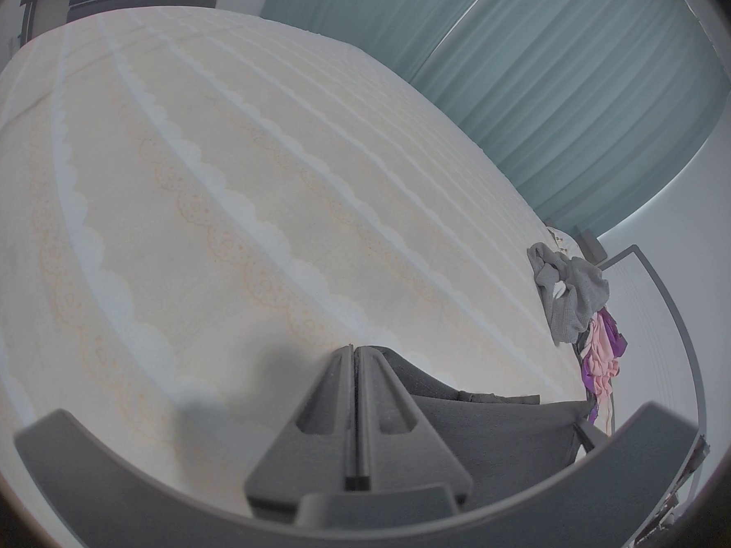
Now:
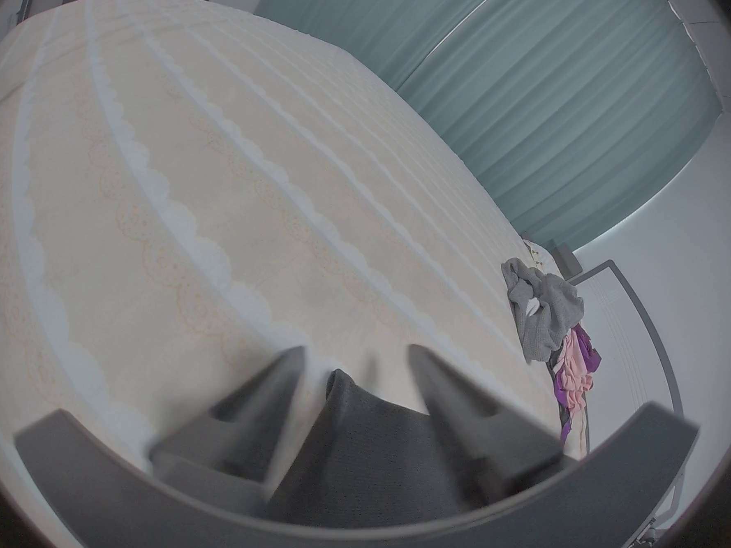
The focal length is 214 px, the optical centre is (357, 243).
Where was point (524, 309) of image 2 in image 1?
[551, 292]
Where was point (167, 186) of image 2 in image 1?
[223, 178]
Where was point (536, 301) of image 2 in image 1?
[562, 284]
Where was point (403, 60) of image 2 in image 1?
[414, 53]
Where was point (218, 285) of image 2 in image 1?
[280, 263]
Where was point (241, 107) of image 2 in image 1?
[276, 107]
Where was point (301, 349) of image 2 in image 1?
[357, 320]
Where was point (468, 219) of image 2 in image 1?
[492, 206]
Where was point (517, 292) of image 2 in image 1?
[544, 276]
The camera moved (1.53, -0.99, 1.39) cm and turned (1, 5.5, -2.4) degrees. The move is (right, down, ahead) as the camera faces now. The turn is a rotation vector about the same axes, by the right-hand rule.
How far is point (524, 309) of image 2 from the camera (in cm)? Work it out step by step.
Match in image 1: (551, 292)
Lens distortion: too large to triangulate
Estimated depth: about 30.7 cm
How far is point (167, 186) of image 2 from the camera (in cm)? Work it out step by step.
Match in image 1: (223, 178)
Lens distortion: too large to triangulate
Estimated depth: about 9.4 cm
